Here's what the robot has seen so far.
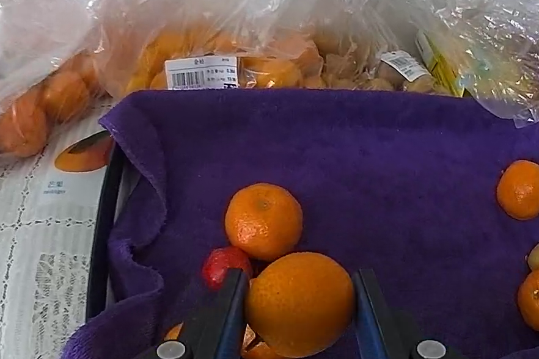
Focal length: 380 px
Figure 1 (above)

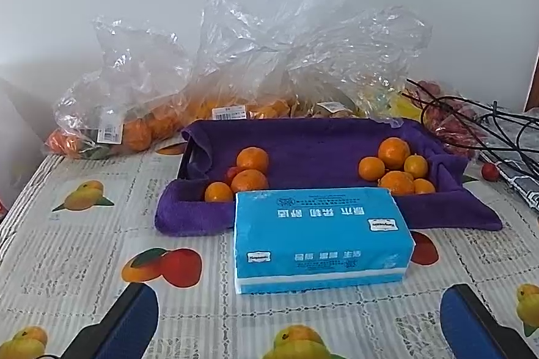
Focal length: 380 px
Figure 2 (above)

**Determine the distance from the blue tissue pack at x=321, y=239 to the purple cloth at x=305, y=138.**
10.8 inches

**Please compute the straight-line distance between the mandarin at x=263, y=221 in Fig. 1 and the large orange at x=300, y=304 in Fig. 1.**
3.5 inches

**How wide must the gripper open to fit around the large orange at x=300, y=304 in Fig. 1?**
1.3 inches

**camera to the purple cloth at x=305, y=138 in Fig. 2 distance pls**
22.1 inches

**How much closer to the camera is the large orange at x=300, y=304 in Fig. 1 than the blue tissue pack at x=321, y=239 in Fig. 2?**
8.2 inches

